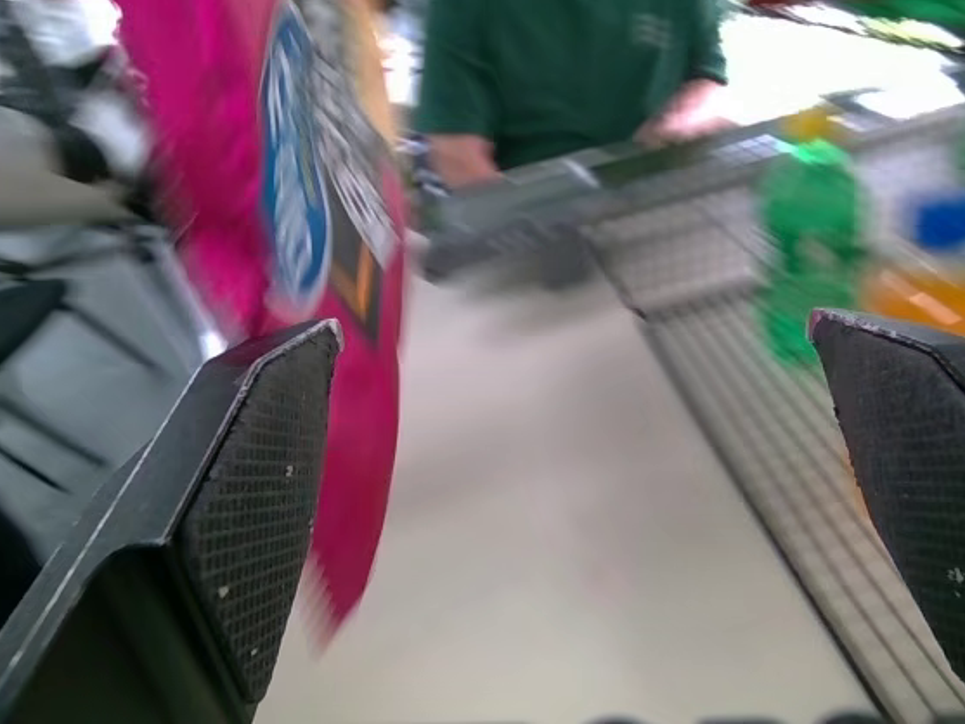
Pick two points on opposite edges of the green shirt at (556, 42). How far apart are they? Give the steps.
Real size: about 40.0 cm
Edges: (427, 39), (718, 46)
Size in the image = sqrt((718 - 427)^2 + (46 - 39)^2) = 291 px
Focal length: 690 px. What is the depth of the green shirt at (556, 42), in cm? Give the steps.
Distance = focal length * real size / size in the image = 690 * 40.0 / 291 = 94.8 cm
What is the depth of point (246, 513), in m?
0.068
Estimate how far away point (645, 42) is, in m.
0.918
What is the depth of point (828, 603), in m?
0.287
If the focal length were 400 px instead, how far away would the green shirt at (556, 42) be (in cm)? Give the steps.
Distance = focal length * real size / size in the image = 400 * 40.0 / 291 = 55.0 cm
